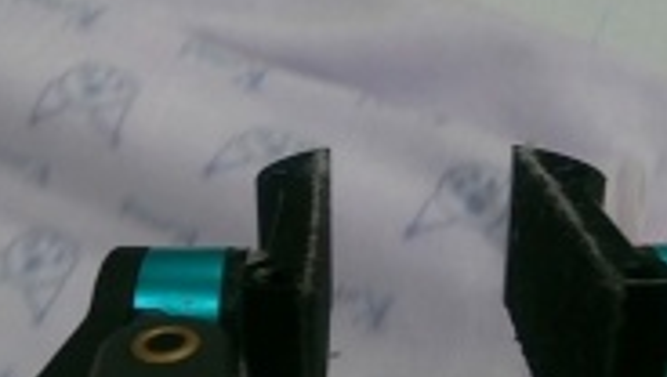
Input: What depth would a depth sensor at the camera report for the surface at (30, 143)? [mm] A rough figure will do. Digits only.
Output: 222
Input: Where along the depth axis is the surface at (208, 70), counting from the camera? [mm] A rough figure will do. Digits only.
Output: 228
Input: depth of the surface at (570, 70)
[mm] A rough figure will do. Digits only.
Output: 253
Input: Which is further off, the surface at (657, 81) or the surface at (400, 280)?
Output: surface at (657, 81)
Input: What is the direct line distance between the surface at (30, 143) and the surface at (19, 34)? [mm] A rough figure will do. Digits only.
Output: 33
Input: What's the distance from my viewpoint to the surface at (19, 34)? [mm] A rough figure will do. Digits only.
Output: 228
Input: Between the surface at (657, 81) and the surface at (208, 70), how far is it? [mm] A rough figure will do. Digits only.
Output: 140
